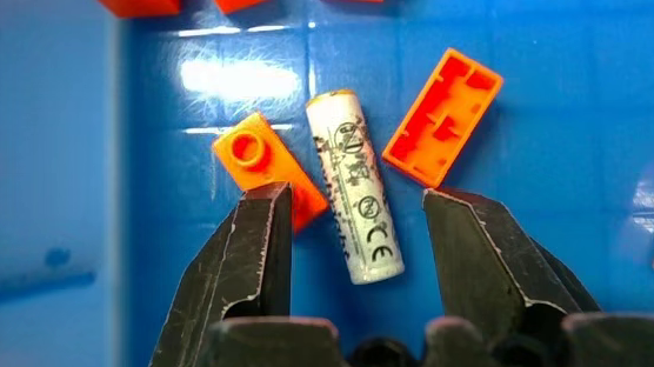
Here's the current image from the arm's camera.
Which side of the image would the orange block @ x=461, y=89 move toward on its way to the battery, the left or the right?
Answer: left
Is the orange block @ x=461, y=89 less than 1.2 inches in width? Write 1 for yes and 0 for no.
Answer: 1
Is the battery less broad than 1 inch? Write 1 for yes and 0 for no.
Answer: 1
